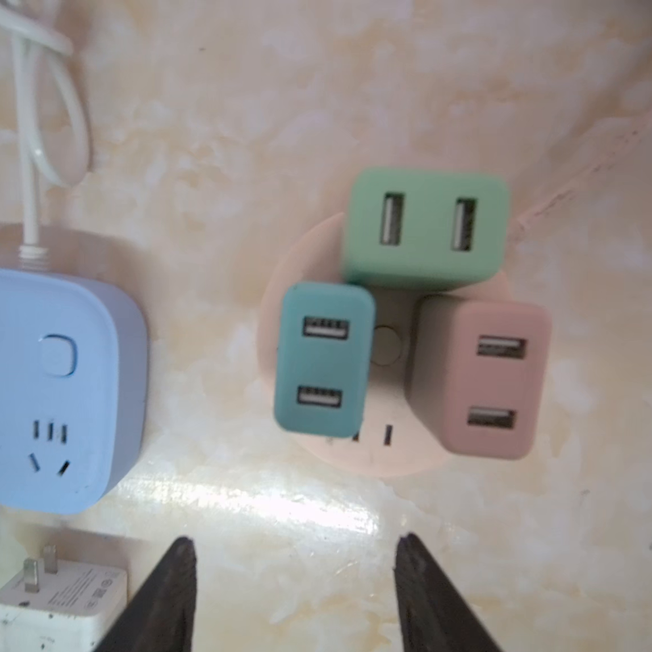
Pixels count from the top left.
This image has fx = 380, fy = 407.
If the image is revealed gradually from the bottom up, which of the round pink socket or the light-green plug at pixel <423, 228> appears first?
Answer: the round pink socket
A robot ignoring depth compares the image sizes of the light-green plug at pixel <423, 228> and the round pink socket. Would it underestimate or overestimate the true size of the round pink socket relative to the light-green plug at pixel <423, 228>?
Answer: underestimate
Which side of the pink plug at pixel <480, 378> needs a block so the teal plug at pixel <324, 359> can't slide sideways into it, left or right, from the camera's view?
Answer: left
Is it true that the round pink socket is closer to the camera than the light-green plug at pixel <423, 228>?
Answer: no
